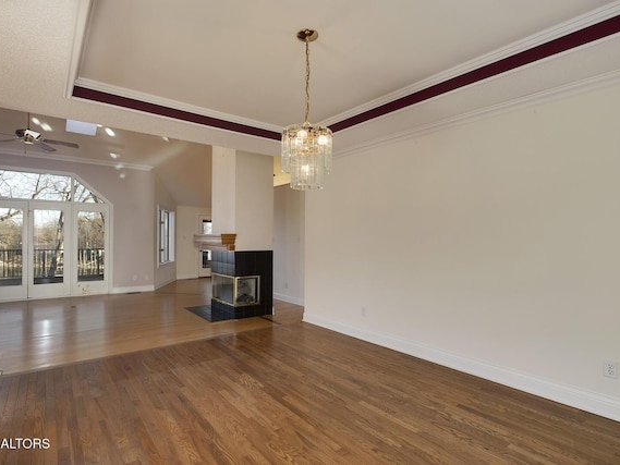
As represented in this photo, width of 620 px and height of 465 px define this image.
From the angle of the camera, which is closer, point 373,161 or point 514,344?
point 514,344

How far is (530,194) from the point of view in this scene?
307cm

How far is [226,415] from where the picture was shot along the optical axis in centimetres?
253

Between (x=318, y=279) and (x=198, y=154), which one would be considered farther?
(x=198, y=154)

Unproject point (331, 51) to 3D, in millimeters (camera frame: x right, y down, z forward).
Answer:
(171, -1458, 2673)

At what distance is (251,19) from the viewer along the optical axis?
2.26 meters

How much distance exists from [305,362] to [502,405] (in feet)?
6.13

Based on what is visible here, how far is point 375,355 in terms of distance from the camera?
3.92 m

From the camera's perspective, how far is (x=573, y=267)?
283 cm

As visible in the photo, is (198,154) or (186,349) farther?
(198,154)

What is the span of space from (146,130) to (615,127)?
448 cm

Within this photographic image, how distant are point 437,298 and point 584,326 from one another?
1259mm

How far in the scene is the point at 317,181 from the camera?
271 cm

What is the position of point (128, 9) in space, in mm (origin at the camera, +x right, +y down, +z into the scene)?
(-1201, -1471, 2139)

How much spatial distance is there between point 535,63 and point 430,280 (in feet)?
7.28

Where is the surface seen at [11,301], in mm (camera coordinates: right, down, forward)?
(-6149, 1410, 6606)

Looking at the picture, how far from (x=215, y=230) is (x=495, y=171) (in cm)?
477

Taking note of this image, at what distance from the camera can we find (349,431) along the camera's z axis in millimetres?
2358

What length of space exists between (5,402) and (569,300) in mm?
4754

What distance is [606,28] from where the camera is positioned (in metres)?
2.23

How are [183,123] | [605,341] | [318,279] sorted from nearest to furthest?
[605,341] → [183,123] → [318,279]

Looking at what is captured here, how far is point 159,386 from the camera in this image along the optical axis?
9.87 ft

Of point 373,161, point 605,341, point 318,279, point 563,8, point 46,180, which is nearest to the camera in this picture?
point 563,8
